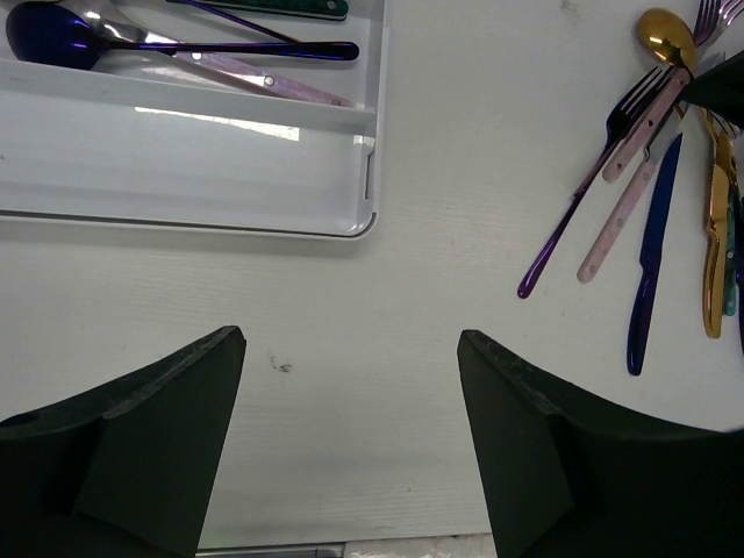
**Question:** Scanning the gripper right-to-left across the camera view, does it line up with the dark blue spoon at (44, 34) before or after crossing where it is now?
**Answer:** after

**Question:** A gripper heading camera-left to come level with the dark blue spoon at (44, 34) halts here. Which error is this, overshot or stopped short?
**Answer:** stopped short

